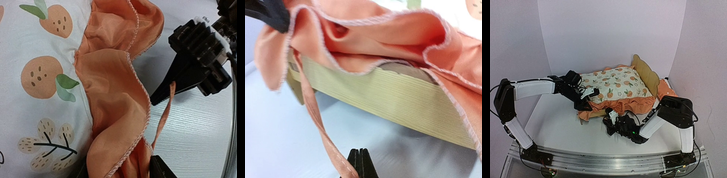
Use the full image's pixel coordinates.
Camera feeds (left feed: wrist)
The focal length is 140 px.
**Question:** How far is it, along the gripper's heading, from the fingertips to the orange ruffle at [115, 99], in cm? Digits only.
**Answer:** 3.2

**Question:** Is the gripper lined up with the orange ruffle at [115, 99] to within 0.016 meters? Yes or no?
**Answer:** no

